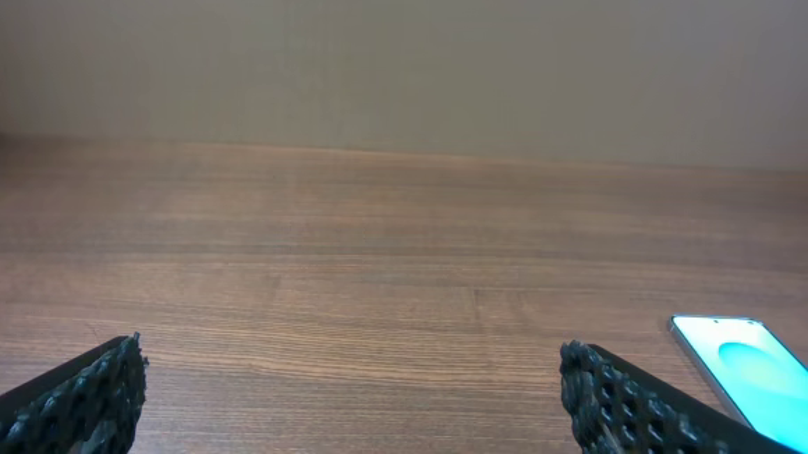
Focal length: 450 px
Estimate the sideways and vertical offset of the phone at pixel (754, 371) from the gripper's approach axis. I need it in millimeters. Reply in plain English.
Aligning the claw with the phone at pixel (754, 371) in the gripper's frame takes 269 mm right and 165 mm down.
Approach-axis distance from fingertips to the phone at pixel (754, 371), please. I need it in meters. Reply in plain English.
Depth-wise, along the approach, the phone at pixel (754, 371) lies in front of the fingers by 0.155 m.
